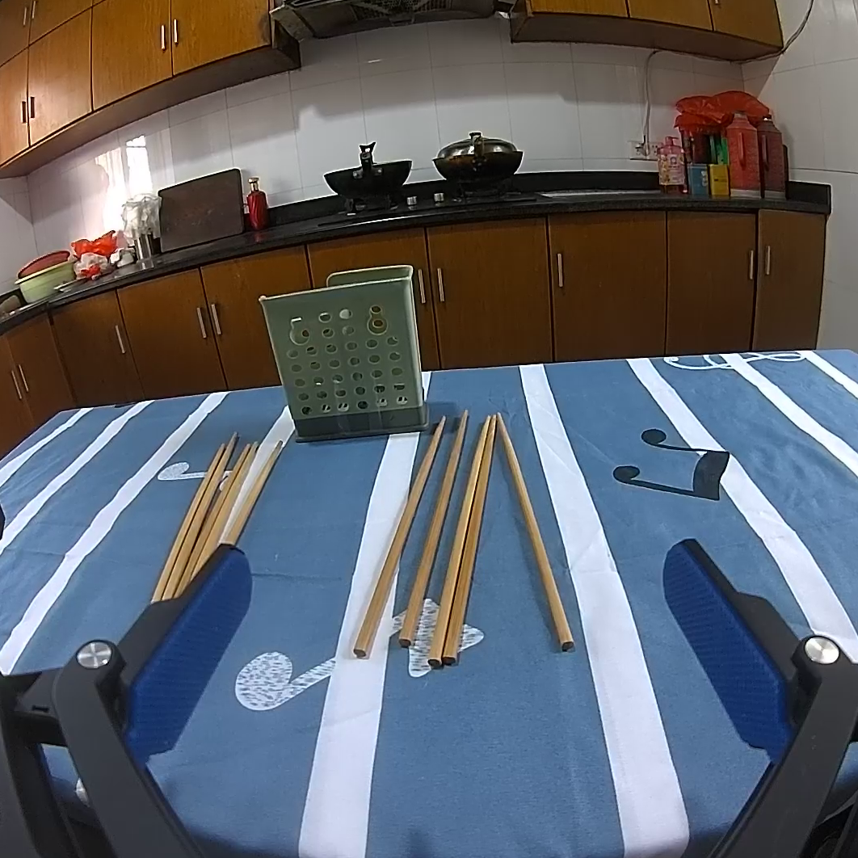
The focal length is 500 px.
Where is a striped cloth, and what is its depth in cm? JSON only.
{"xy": [527, 767], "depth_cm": 17.1}
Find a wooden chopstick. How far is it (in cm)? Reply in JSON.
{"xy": [374, 611], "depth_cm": 26.1}
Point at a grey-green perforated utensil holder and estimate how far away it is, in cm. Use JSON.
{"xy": [342, 341], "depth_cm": 41.6}
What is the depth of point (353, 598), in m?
0.274
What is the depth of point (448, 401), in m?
0.510
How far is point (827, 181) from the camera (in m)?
1.378
